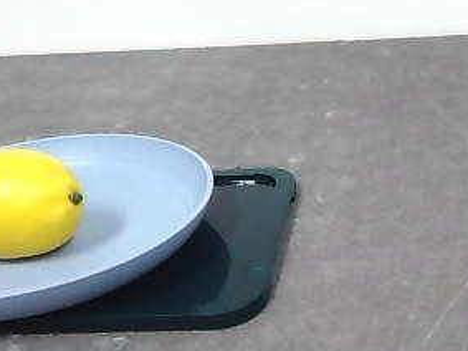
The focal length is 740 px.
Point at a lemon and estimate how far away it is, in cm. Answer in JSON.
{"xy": [9, 202], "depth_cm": 37.6}
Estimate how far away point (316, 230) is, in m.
0.432
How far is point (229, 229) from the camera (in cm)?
43.2
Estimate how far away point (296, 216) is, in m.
0.449
